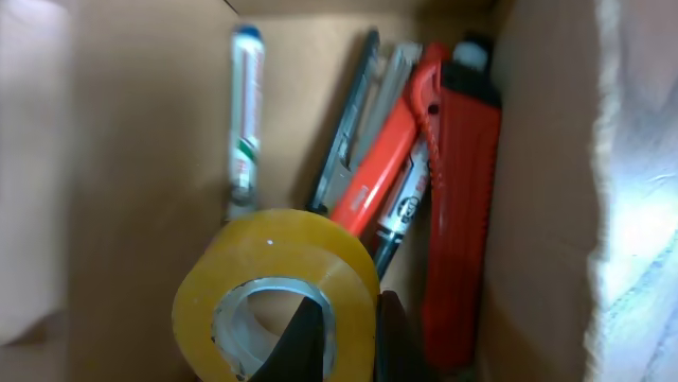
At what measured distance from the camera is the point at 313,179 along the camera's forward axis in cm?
17.5

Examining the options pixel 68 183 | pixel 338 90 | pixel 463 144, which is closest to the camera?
pixel 463 144

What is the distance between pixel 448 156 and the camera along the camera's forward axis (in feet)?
0.48

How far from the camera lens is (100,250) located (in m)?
0.20

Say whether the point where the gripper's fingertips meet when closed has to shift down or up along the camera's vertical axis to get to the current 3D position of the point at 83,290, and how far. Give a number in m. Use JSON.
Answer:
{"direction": "down", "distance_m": 0.023}

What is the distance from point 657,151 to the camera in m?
0.16

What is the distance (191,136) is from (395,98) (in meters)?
0.11

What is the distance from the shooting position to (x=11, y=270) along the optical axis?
0.670 ft

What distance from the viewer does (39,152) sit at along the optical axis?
199 millimetres

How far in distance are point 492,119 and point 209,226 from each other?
5.85 inches

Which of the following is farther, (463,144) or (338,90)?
(338,90)

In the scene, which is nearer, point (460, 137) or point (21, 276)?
point (460, 137)

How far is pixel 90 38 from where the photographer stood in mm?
192

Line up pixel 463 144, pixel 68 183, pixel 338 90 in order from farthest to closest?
pixel 68 183
pixel 338 90
pixel 463 144

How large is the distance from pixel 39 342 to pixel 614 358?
31.1cm

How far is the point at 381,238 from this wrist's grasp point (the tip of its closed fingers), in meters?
0.07

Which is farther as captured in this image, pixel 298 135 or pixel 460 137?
pixel 298 135

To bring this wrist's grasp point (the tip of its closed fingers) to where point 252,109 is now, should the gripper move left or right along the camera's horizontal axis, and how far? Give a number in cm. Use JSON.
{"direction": "left", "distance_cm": 4.3}

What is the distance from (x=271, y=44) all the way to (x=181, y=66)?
0.05 meters

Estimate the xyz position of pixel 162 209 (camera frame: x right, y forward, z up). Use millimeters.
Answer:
(-99, 189, -10)

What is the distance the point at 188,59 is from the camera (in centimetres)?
18.4

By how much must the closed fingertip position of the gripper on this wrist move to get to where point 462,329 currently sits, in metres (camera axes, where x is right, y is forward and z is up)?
(0.053, 0.053, -0.026)

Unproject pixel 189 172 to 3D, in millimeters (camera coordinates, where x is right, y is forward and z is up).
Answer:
(-83, 186, 11)

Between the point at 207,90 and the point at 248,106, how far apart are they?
0.106 ft

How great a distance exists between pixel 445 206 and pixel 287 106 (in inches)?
3.69

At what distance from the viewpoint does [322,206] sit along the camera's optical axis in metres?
0.16

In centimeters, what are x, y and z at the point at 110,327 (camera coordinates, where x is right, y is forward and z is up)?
(-13.3, 19.5, -7.8)
